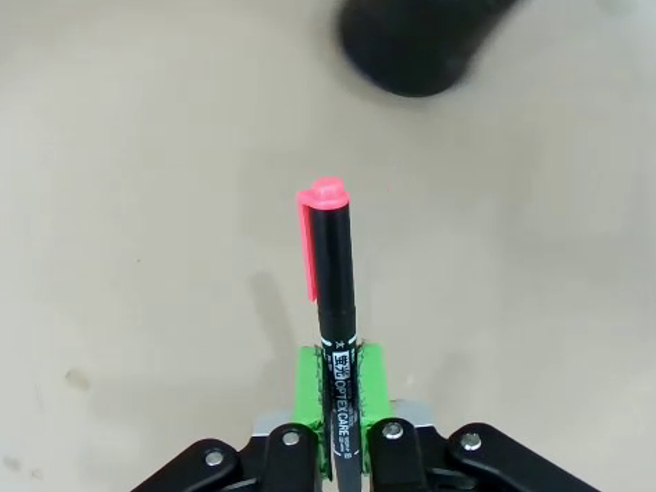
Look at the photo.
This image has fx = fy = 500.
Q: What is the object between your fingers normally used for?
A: Writing or marking
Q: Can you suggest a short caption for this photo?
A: Gripper holding a black pen with a pink clip
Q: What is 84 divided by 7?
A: 12
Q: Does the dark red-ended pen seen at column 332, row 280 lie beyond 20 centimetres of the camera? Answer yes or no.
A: no
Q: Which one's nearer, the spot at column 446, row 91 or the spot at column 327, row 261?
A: the spot at column 327, row 261
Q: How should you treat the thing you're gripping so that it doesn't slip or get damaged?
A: Hold it firmly, without crushing it
